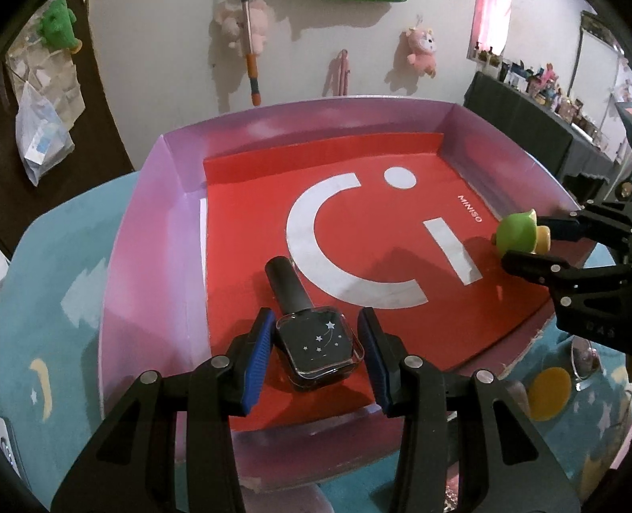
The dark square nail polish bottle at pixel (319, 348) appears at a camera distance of 0.101 metres.
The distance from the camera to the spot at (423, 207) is 0.198 metres.
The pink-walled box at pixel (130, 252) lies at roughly 0.095 metres from the camera.
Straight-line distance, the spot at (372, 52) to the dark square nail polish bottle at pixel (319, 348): 1.169 metres.
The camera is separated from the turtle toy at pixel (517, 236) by 0.130 metres.
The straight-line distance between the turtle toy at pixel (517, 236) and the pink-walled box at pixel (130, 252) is 0.234 metres.
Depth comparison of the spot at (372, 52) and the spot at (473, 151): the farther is the spot at (372, 52).
